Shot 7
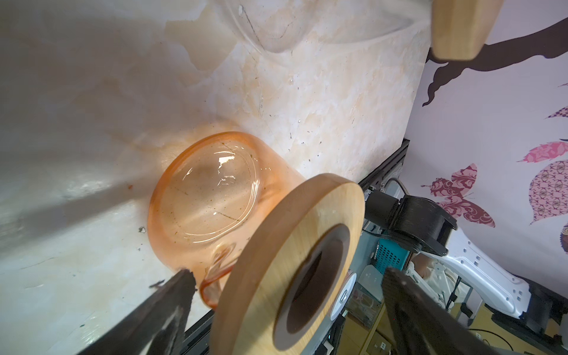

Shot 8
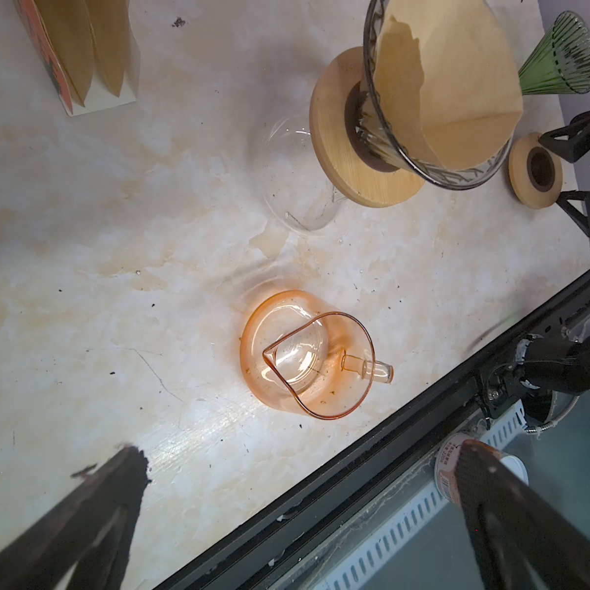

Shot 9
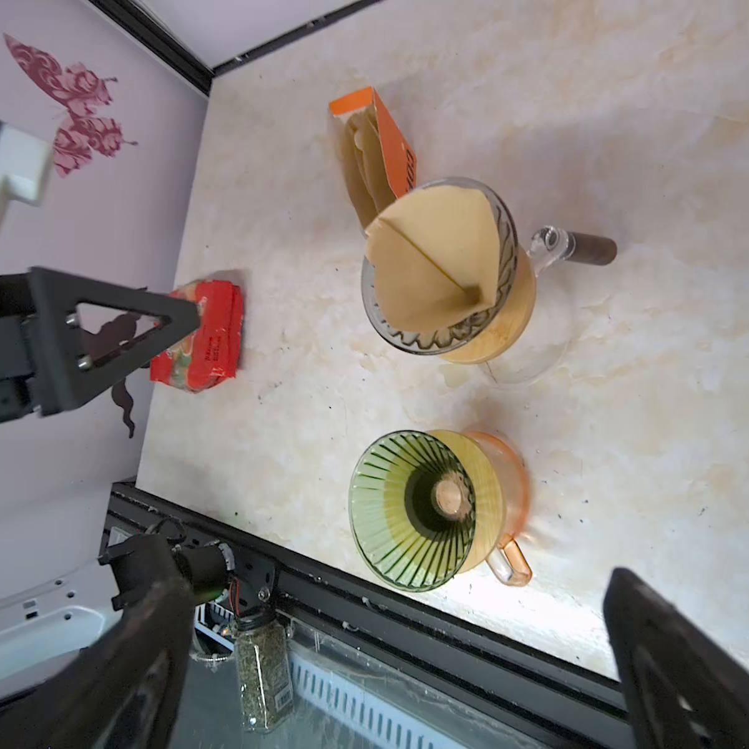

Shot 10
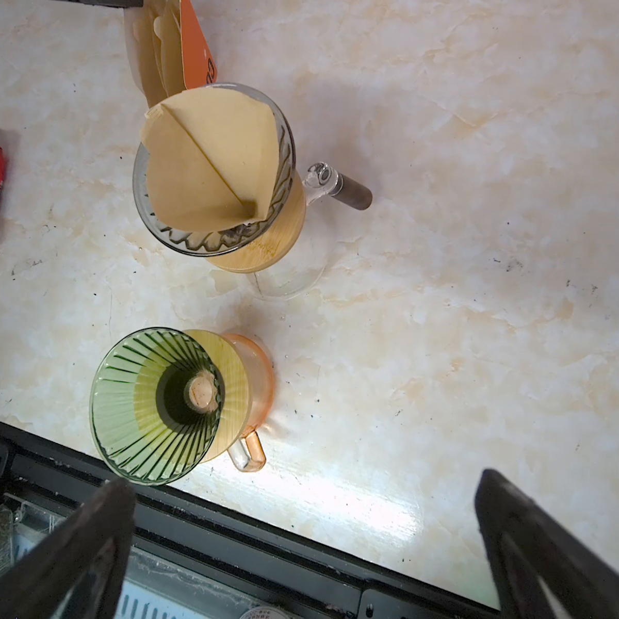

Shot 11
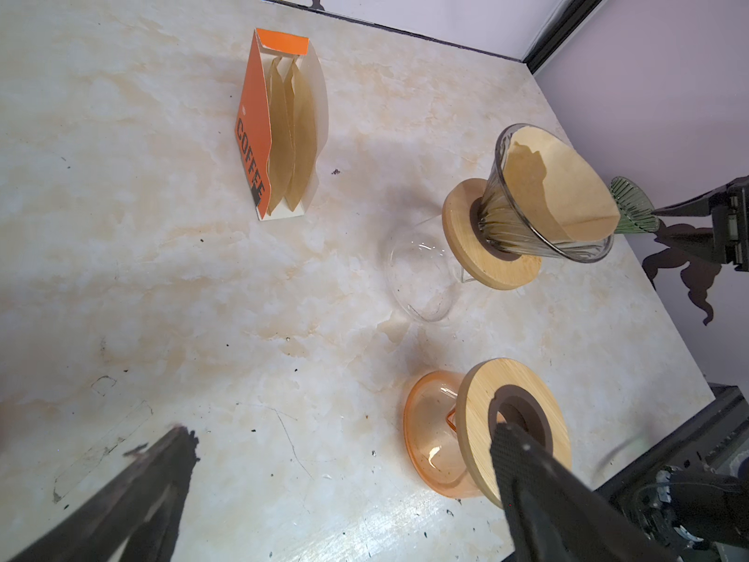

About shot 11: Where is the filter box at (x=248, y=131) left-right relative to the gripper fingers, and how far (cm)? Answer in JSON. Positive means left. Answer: {"left_cm": 9.0}
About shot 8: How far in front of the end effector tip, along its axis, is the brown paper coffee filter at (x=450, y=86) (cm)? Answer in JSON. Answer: {"value_cm": 16.9}
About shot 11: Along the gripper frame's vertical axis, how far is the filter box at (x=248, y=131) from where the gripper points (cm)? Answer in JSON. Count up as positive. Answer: {"up_cm": 6.0}
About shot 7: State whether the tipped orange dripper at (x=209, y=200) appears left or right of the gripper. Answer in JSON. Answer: {"value": "left"}
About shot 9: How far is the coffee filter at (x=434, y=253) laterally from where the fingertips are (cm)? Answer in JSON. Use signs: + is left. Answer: {"left_cm": -3.1}
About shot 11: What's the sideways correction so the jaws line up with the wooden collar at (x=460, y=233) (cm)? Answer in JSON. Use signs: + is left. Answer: {"left_cm": -10.1}
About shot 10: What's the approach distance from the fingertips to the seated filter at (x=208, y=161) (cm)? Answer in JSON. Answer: {"value_cm": 20.6}
